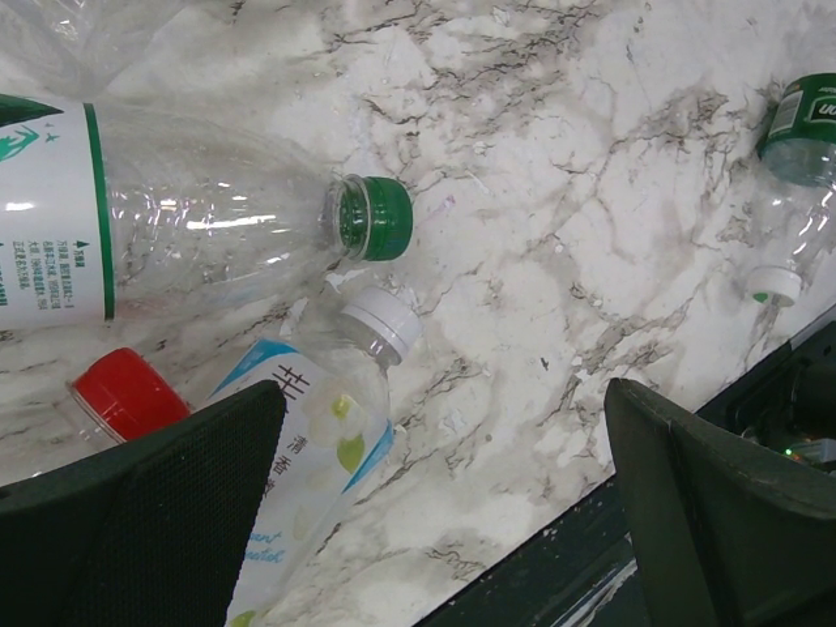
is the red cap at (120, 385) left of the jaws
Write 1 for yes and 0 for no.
1
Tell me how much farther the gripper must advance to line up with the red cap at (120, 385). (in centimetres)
Roughly 1.0 cm ahead of the tips.
